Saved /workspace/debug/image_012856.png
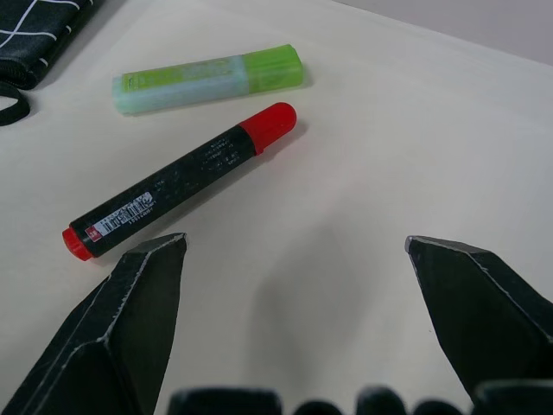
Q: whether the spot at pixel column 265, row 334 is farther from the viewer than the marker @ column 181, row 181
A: no
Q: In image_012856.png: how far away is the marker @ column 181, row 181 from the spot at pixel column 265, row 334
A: 79 millimetres
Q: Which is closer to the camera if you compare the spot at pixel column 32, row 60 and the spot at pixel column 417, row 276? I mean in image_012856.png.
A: the spot at pixel column 417, row 276
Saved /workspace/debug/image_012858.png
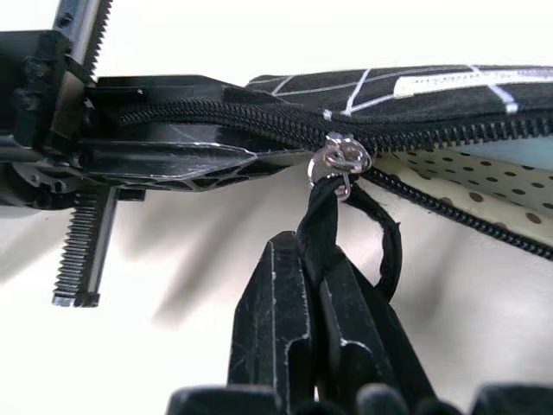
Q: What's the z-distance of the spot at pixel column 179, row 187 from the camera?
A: 102 millimetres
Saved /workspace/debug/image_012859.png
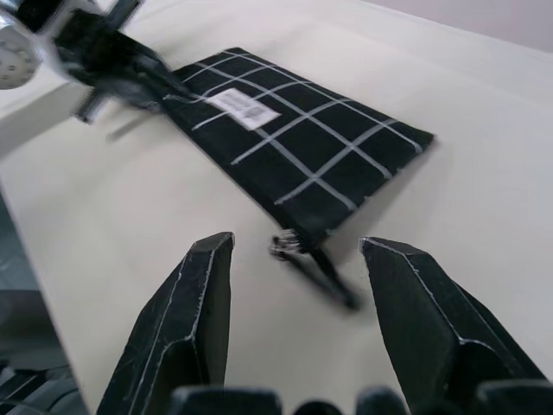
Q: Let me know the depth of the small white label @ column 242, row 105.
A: 253 millimetres
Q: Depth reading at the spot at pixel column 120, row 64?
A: 260 millimetres
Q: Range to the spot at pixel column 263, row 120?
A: 238 millimetres
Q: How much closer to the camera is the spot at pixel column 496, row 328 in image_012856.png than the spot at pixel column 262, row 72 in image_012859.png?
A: 224 millimetres
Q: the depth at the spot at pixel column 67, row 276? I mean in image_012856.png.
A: 148 millimetres
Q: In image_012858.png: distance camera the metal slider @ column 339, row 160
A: 80 millimetres
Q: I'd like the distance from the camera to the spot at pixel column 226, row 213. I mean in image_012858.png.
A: 161 millimetres
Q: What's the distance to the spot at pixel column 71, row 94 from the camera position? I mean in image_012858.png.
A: 94 millimetres
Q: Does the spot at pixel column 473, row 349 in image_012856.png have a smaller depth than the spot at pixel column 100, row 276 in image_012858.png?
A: yes
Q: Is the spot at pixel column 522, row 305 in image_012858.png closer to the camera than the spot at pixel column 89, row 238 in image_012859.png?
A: yes
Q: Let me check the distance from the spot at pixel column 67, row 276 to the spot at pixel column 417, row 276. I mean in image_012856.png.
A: 141 millimetres
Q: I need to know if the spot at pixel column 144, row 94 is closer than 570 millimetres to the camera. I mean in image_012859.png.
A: yes
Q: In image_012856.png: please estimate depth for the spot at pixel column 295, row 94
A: 214 millimetres
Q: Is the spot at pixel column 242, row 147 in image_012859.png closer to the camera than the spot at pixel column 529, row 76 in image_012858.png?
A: no
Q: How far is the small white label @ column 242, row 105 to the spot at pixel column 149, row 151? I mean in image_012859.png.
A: 81 millimetres
